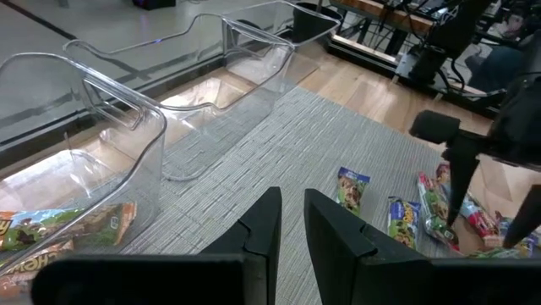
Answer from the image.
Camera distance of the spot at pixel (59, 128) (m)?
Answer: 0.315 m
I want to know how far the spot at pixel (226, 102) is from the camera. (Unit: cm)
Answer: 45.3 cm
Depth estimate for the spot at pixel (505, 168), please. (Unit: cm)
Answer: 47.9 cm
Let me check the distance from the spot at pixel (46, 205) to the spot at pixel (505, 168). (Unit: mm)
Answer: 666 mm
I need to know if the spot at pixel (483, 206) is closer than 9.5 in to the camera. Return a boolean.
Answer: False
